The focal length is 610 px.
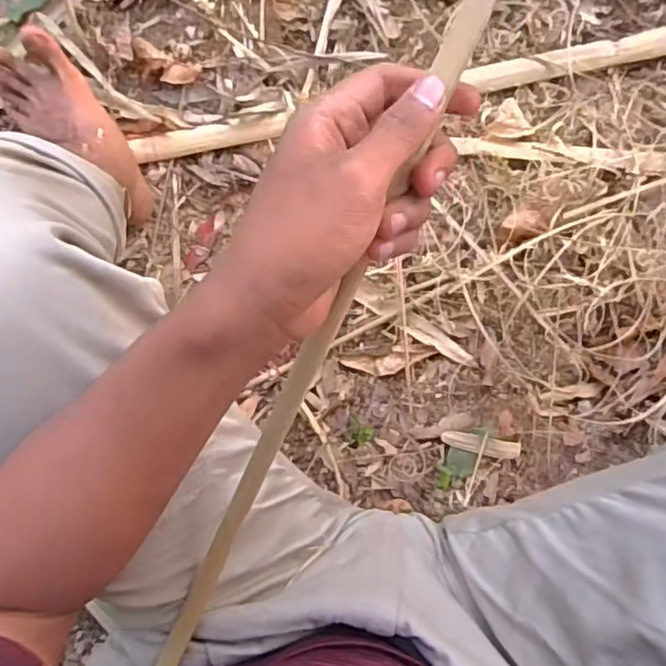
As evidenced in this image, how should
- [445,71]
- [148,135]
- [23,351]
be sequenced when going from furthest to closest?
[148,135]
[23,351]
[445,71]

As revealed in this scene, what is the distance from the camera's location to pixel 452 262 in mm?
682

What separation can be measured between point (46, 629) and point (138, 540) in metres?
0.060

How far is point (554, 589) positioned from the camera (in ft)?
1.284

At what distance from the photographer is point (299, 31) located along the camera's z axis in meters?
0.735

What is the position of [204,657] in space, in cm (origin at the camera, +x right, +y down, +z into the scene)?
(-8.9, 22.4, 41.6)

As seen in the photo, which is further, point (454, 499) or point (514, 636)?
point (454, 499)

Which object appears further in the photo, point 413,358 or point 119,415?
point 413,358

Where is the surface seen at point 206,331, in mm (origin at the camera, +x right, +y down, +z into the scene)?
(-53, -1, 254)

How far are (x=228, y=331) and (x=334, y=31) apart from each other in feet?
1.956

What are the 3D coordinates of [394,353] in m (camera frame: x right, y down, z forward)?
(0.068, 0.022, 0.681)

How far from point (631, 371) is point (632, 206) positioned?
0.176 metres

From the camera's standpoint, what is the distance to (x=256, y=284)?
0.247m

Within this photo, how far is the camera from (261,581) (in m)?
0.425

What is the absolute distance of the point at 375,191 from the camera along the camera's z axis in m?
0.242

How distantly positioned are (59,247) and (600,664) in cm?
39.0

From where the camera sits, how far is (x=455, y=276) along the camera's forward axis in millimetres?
675

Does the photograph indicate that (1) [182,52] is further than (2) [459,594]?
Yes

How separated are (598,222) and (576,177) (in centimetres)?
5.6

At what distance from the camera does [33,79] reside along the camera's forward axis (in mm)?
687

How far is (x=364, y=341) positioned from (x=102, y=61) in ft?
1.480

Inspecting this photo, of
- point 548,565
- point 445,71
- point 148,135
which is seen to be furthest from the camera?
point 148,135

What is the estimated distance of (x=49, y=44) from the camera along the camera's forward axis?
679 mm
